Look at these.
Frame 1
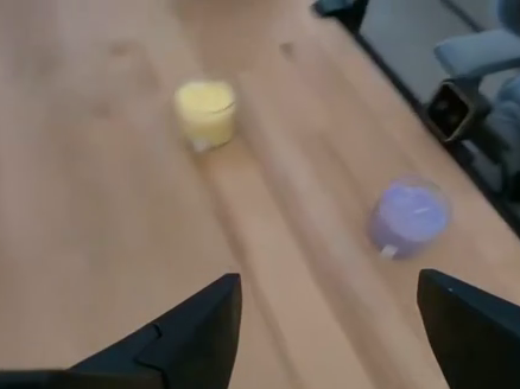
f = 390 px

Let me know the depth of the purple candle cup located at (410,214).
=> ~11.0 in
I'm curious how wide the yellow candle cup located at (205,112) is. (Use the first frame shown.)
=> ~1.8 in
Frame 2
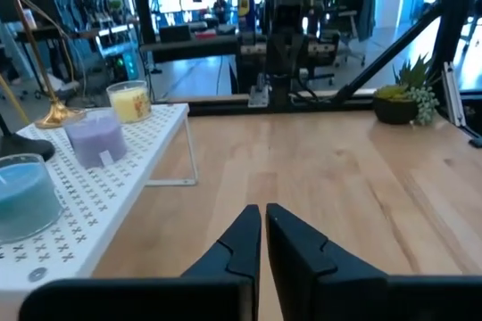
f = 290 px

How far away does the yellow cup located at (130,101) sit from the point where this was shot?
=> ~14.5 in
